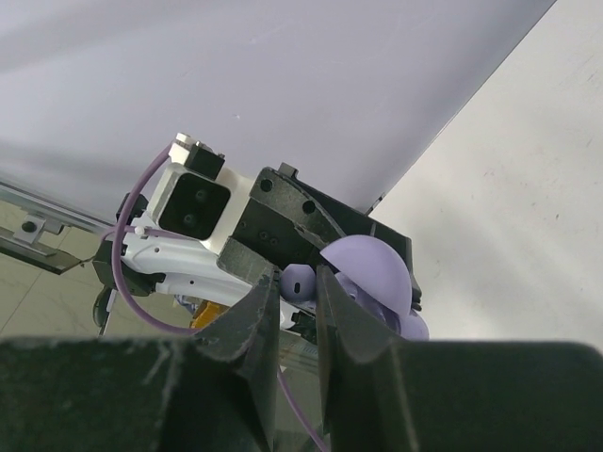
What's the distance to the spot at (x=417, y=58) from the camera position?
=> 0.662 metres.
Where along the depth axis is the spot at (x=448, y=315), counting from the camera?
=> 0.477 metres.
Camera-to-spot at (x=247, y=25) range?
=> 0.595 metres.
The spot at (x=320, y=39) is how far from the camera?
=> 0.625 metres.
